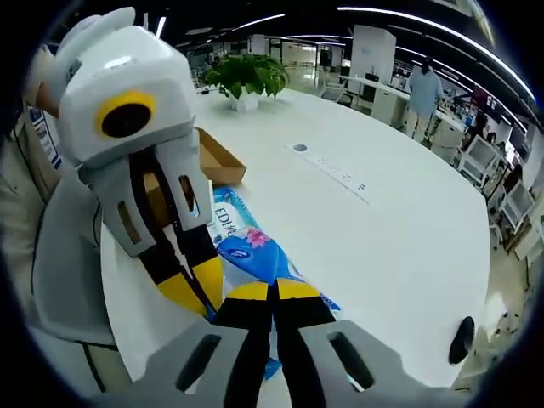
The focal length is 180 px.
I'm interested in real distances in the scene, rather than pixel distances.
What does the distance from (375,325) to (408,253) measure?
154 millimetres

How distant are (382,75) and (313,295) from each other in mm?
5736

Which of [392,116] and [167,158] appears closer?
[167,158]

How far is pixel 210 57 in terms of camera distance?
181.56 inches

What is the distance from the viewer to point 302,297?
7.9cm

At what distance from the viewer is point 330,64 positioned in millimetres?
4505

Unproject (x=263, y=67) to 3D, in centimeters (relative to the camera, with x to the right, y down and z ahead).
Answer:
(-3.8, -54.5, 58.6)

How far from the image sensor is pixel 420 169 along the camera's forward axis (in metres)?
0.448

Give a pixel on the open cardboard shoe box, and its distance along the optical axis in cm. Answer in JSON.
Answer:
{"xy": [217, 161], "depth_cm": 43.5}

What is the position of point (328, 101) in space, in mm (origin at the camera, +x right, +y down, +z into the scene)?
(327, -585, 907)

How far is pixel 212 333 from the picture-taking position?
5.0 cm

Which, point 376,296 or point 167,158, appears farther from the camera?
point 376,296

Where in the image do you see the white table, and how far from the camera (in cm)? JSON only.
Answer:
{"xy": [382, 229], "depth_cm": 29.9}

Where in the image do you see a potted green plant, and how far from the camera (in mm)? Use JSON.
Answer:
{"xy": [244, 78], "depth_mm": 600}

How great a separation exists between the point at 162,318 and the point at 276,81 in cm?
83.4

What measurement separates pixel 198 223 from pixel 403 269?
12.82 inches

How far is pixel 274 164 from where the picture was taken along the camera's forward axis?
0.442 meters

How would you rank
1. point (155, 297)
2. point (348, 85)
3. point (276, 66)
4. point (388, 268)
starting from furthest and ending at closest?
point (348, 85)
point (276, 66)
point (388, 268)
point (155, 297)

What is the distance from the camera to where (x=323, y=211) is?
336 mm

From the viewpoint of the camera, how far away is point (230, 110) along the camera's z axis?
0.770 metres
